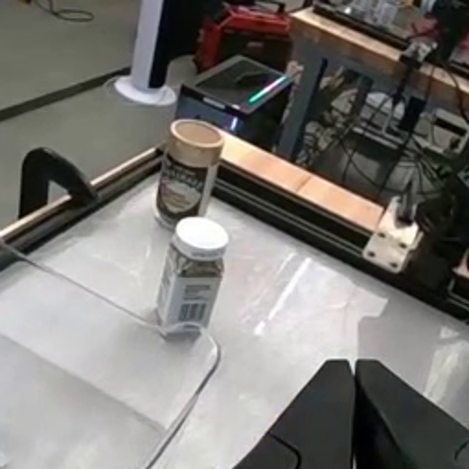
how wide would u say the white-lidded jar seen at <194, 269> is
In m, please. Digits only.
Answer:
0.051
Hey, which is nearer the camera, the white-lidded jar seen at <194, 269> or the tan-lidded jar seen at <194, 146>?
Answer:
white-lidded jar
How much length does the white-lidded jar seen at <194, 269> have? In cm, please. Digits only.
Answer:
9.8
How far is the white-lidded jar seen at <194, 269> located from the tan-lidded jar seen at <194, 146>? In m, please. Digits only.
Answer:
0.178
